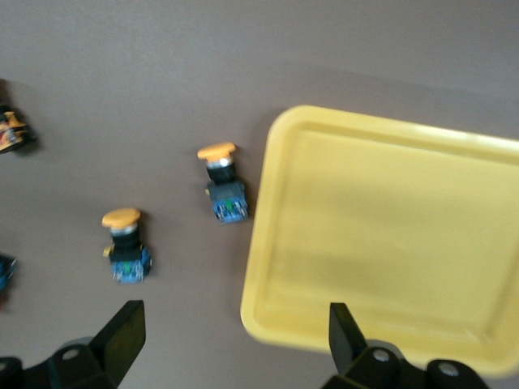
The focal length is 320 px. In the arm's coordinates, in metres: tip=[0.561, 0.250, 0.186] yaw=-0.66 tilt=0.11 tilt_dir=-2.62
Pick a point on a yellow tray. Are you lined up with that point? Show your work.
Yellow tray: at (388, 218)
Where the gripper would land: (255, 219)
Error right in the image ≈ 0.145 m
Error up in the image ≈ -0.005 m
Image right, in the arm's axes = (cos(yaw), sin(yaw)) = (cos(-0.66), sin(-0.66)) = (0.790, -0.613)
Image up, in the arm's axes = (-sin(yaw), cos(yaw)) = (0.613, 0.790)
Move = error right * image right + error up * image up = 0.145 * (0.790, -0.613) + (-0.005) * (0.613, 0.790) = (0.111, -0.093) m
Target = tip + move = (0.561, 0.250) + (0.111, -0.093) = (0.672, 0.157) m
Length of the move = sqrt(0.111^2 + (-0.093)^2) = 0.145 m
Lined up (within 0.02 m)? 0.145 >= 0.02, so no
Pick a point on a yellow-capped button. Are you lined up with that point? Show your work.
Yellow-capped button: at (122, 218)
Where the gripper would land: (255, 219)
Error right in the image ≈ -0.140 m
Error up in the image ≈ 0.001 m
Image right, in the arm's axes = (cos(yaw), sin(yaw)) = (cos(-0.66), sin(-0.66)) = (0.790, -0.613)
Image up, in the arm's axes = (-sin(yaw), cos(yaw)) = (0.613, 0.790)
Move = error right * image right + error up * image up = -0.140 * (0.790, -0.613) + 0.001 * (0.613, 0.790) = (-0.110, 0.087) m
Target = tip + move = (0.561, 0.250) + (-0.110, 0.087) = (0.451, 0.337) m
Length of the move = sqrt((-0.110)^2 + 0.087^2) = 0.140 m
Lined up (within 0.02 m)? 0.140 >= 0.02, so no
